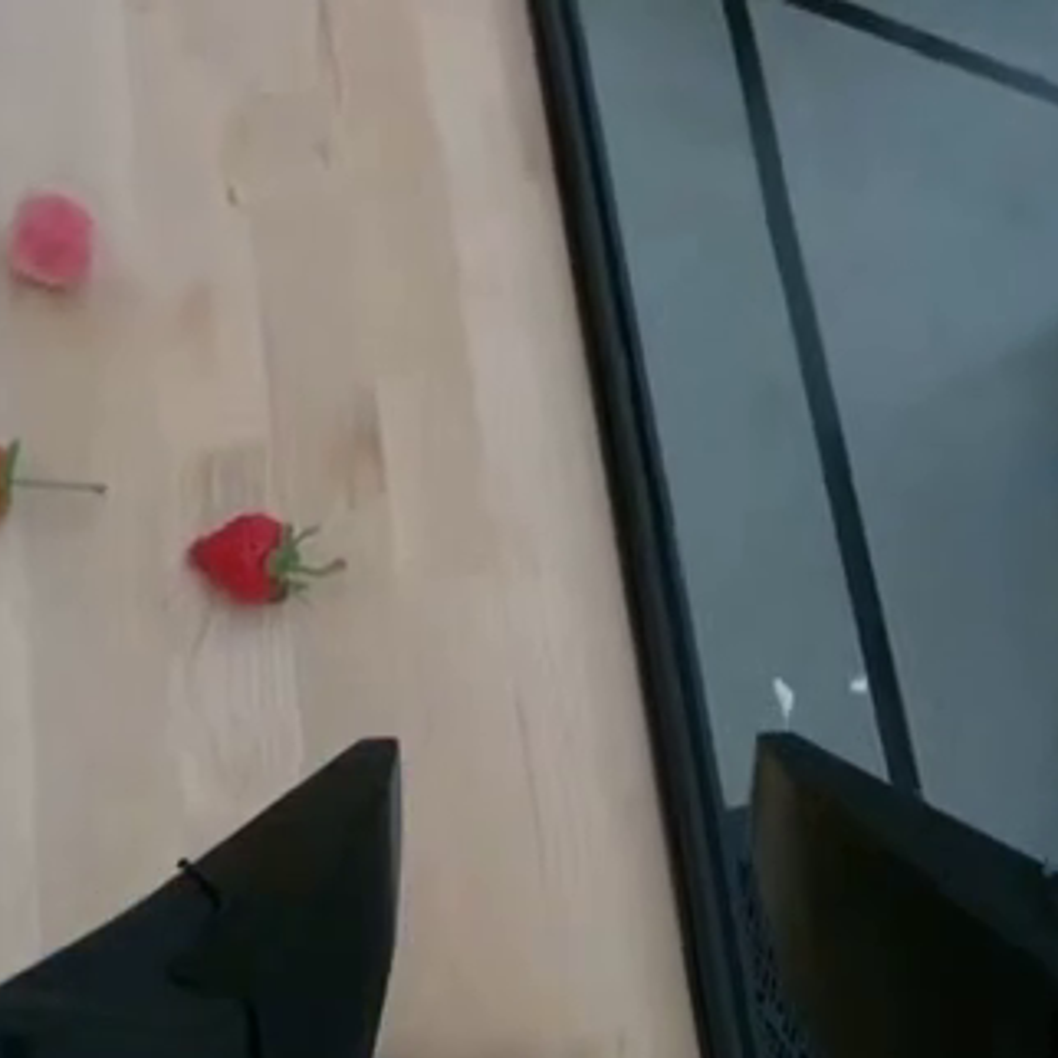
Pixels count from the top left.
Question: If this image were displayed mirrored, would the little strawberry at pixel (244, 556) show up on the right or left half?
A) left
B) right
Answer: B

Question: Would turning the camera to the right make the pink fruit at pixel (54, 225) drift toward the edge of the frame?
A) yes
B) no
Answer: A

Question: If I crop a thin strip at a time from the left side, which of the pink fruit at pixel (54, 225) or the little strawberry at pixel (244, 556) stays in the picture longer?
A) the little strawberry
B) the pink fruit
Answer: A

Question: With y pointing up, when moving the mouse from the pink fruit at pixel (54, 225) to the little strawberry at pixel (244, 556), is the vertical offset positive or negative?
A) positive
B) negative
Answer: B

